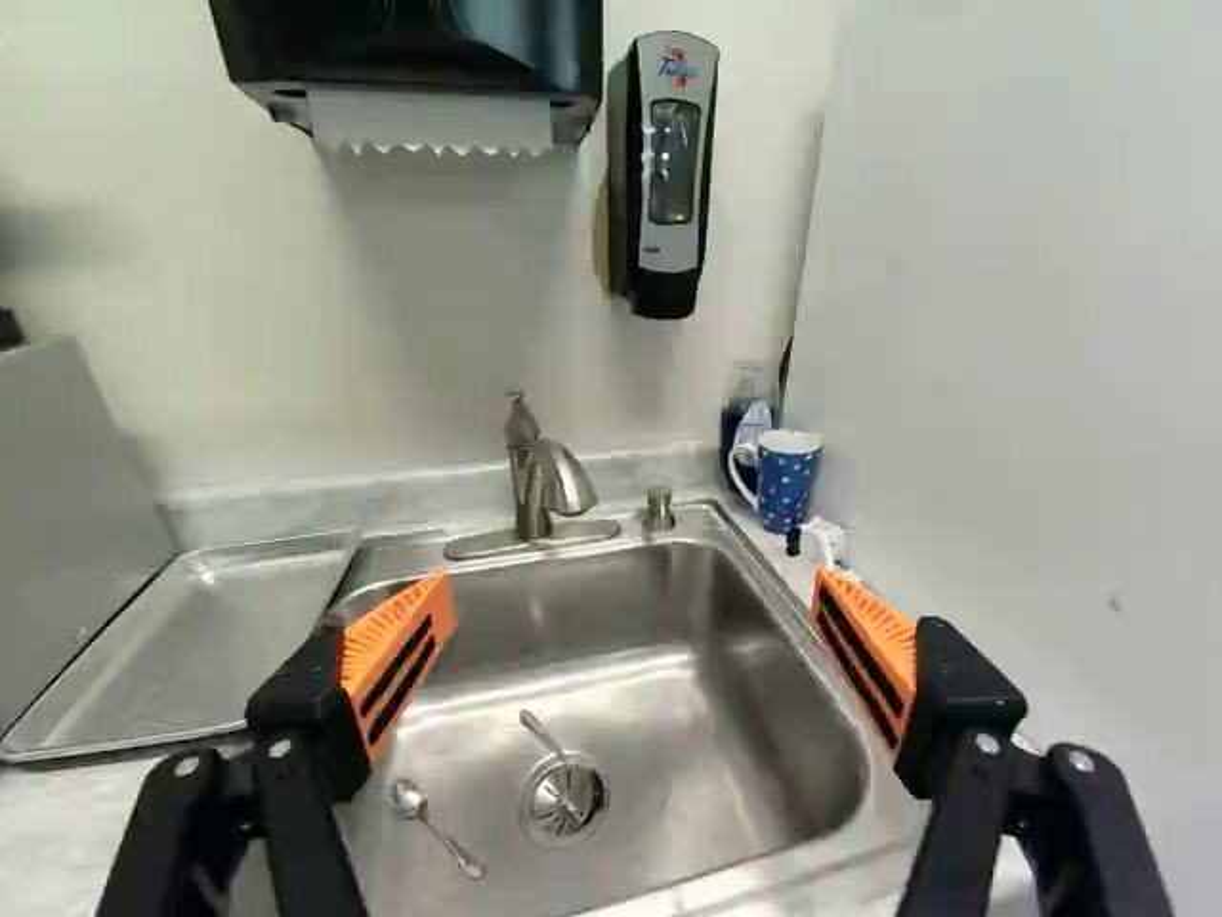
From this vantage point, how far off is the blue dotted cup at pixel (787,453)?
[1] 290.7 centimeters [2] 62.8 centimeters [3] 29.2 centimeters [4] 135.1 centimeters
2

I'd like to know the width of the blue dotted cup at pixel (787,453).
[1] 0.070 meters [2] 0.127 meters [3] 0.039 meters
2

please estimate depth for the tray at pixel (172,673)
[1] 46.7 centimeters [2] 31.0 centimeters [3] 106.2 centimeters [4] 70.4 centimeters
1

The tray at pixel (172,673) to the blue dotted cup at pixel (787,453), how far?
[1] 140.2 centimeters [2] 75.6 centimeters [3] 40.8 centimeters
2

